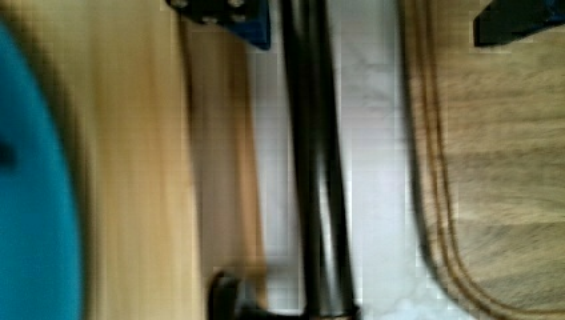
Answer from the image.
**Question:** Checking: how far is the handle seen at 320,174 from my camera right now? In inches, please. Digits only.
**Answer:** 7

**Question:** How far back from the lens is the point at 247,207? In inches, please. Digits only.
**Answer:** 9

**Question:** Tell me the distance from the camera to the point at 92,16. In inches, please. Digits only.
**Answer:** 5

